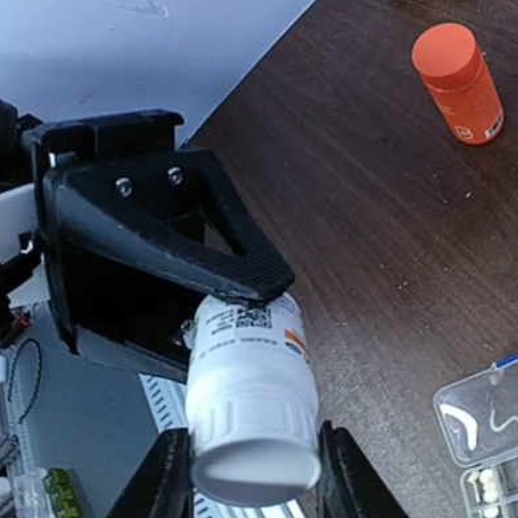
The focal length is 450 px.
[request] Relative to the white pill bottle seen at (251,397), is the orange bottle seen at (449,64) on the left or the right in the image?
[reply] Right.
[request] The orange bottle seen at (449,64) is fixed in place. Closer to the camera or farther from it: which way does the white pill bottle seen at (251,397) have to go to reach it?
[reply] Farther.
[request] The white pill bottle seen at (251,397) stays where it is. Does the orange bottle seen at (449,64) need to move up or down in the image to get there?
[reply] Down.
